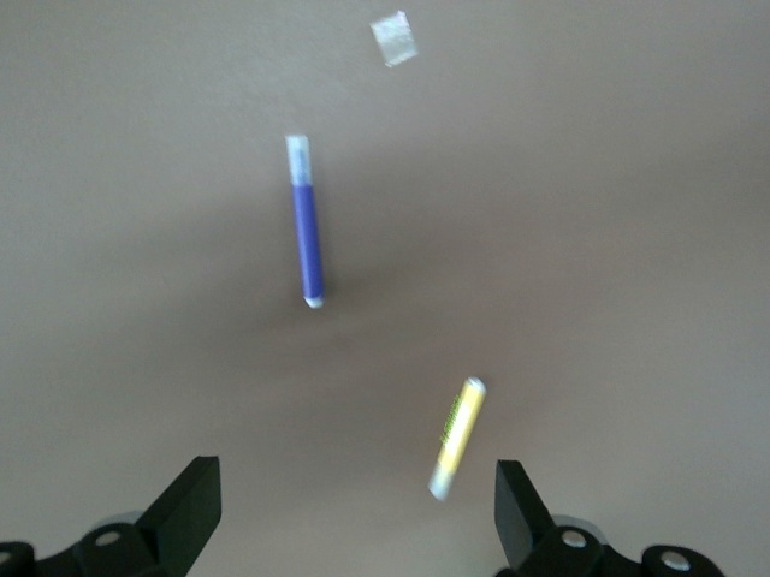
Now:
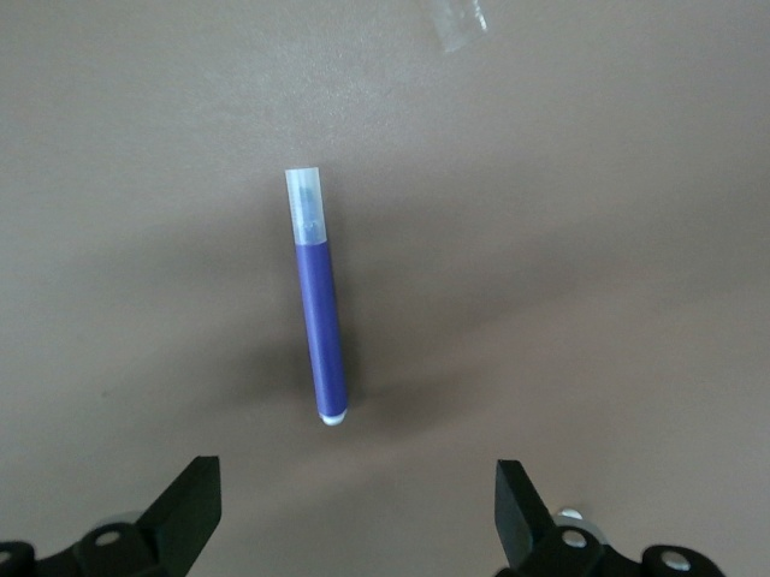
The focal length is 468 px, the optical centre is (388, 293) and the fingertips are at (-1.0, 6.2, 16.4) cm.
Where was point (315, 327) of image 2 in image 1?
[303, 236]
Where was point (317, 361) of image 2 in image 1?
[303, 258]
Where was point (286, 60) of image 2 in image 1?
[287, 66]
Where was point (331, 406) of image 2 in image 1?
[313, 288]
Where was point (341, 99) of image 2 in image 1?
[322, 92]
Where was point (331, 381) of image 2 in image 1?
[313, 273]
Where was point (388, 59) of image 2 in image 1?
[352, 68]
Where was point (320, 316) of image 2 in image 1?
[307, 231]
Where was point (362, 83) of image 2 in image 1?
[336, 82]
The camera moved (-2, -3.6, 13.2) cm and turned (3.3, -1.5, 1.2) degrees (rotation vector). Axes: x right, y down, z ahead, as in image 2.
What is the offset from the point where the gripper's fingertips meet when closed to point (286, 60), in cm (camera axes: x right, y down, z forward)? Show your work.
Match in image 1: (287, 66)
Lens distortion: small
Without the rotation = (287, 66) rotated by (-3.3, 1.5, -1.2) degrees = (298, 101)
Parallax in y = 101 - 60 = 41 px
Pixels from centre = 101 - 293 = -192 px
Depth = (focal length * move down - pixels from centre * move ahead) / parallax = (468 * (-3.6) - (-192) * 13.2) / 41 = (-1684.8 - (-2534.4)) / 41 = 849.6 / 41 = 20.7 cm
Right of the camera = (x - centre x) * depth / focal length = (286 - 388) * 20.7 / 468 = -4.5 cm
Down from the camera = (y - centre y) * depth / focal length = (60 - 293) * 20.7 / 468 = -10.3 cm
From the fingertips = (right, down, depth) - fingertips = (-4.5, -10.3, 20.7) - (-1.0, 6.2, 16.4) = (-3.5, -16.5, 4.3) cm
Between the fingers? no
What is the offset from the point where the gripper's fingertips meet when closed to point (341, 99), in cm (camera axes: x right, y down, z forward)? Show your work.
Match in image 1: (322, 92)
Lens distortion: small
Without the rotation = (322, 92) rotated by (-3.3, 1.5, -1.2) degrees = (332, 125)
Parallax in y = 125 - 99 = 26 px
Pixels from centre = 125 - 293 = -168 px
Depth = (focal length * move down - pixels from centre * move ahead) / parallax = (468 * (-3.6) - (-168) * 13.2) / 26 = (-1684.8 - (-2217.6)) / 26 = 532.8 / 26 = 20.5 cm
Right of the camera = (x - centre x) * depth / focal length = (341 - 388) * 20.5 / 468 = -2.1 cm
Down from the camera = (y - centre y) * depth / focal length = (99 - 293) * 20.5 / 468 = -8.5 cm
From the fingertips = (right, down, depth) - fingertips = (-2.1, -8.5, 20.5) - (-1.0, 6.2, 16.4) = (-1.1, -14.7, 4.1) cm
Between the fingers? no
